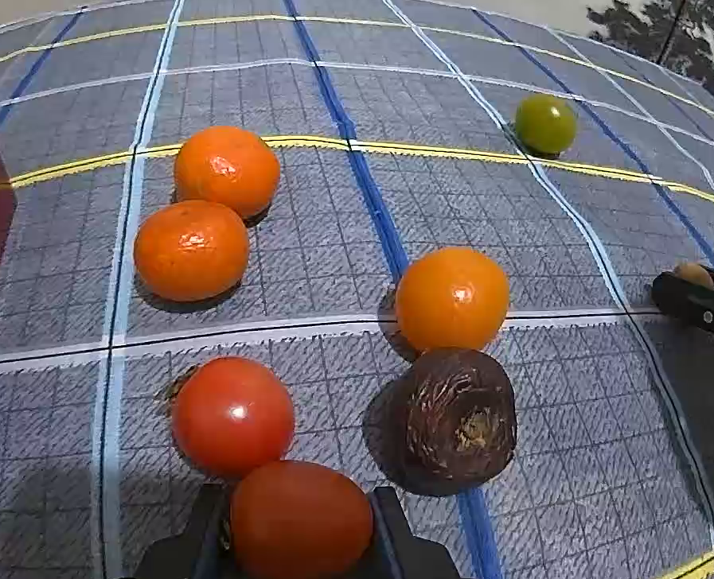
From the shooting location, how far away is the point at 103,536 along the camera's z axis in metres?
0.106

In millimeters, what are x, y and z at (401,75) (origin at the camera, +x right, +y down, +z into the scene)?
(33, -146, 311)

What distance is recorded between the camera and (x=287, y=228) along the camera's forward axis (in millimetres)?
192

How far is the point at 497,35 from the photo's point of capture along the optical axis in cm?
43.3

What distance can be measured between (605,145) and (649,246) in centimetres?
10.6

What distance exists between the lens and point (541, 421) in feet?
0.497

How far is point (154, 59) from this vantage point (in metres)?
0.298

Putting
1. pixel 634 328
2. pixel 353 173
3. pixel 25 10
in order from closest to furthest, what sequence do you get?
pixel 634 328, pixel 353 173, pixel 25 10

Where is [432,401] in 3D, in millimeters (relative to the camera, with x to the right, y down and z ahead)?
(19, 27, 119)

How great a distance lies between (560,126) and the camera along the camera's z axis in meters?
0.252

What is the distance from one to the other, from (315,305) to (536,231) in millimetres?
116

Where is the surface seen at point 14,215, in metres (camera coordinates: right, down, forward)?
(-0.152, -0.040, 0.182)

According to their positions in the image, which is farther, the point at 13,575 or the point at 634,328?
the point at 634,328

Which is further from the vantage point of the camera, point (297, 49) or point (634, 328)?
point (297, 49)

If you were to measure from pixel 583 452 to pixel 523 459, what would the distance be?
0.98 inches

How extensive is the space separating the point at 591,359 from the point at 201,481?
147 mm

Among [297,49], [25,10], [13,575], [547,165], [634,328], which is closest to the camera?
[13,575]

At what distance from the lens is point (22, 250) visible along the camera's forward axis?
0.168 meters

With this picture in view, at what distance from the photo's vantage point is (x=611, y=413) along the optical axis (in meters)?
0.159

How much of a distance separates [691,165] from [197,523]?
0.432 meters

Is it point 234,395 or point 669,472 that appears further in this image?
point 669,472

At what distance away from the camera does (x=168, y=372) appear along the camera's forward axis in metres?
0.142

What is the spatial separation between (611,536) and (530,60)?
40.1 centimetres
